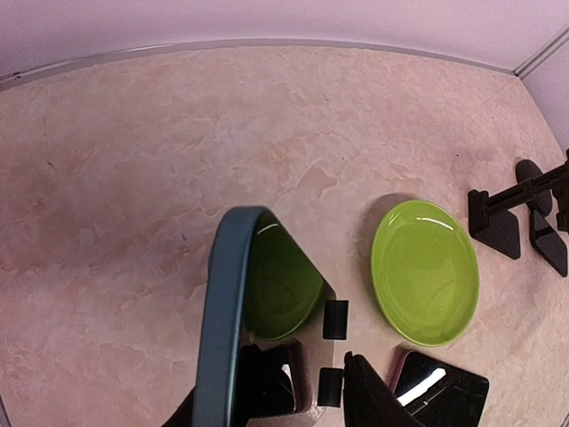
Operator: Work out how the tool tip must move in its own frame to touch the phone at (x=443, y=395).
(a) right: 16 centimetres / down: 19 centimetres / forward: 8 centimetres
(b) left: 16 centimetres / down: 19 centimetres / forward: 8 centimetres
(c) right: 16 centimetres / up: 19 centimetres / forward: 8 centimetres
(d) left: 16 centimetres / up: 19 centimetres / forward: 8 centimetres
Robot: (a) right: 16 centimetres / down: 19 centimetres / forward: 8 centimetres
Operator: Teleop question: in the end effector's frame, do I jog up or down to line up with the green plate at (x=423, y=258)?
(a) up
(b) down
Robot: (b) down
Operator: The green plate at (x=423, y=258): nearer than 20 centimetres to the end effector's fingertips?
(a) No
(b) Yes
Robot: (a) No
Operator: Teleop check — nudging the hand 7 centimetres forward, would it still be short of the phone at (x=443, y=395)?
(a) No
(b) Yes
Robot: (b) Yes
